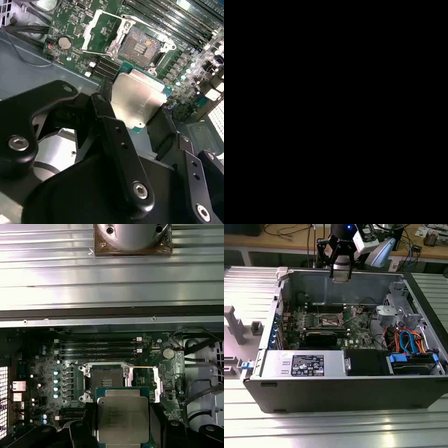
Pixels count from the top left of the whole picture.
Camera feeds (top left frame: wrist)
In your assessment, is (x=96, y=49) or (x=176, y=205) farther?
(x=96, y=49)

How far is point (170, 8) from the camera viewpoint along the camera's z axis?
264 mm

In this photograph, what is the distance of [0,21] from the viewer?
0.28 m

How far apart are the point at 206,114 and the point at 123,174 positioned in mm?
316

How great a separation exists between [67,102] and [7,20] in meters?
0.28

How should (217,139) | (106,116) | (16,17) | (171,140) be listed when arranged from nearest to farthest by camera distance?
(106,116)
(171,140)
(217,139)
(16,17)

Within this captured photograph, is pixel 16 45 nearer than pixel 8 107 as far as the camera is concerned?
No

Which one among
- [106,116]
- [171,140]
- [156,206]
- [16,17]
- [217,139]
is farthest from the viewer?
[16,17]

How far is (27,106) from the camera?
81 millimetres

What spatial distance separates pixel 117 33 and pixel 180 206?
26.4 cm

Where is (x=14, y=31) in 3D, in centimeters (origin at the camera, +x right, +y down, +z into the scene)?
(-16.2, -13.4, 31.2)

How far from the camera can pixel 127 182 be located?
0.06m

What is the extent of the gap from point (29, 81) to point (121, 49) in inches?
5.94

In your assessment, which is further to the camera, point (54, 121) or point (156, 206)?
point (54, 121)

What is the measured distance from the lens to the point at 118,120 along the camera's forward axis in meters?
0.09

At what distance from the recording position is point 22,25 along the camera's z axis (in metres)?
0.30

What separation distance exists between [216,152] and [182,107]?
12.3 centimetres

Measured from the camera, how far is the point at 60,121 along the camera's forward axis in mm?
105

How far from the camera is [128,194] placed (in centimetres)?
6.0

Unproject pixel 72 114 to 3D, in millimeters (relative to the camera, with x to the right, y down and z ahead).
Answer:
(-22, 1, 106)

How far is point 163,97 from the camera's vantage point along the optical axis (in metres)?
0.15

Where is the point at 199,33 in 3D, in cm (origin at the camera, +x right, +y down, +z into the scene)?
(13.8, -12.3, 28.0)

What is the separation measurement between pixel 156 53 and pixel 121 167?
0.27 metres
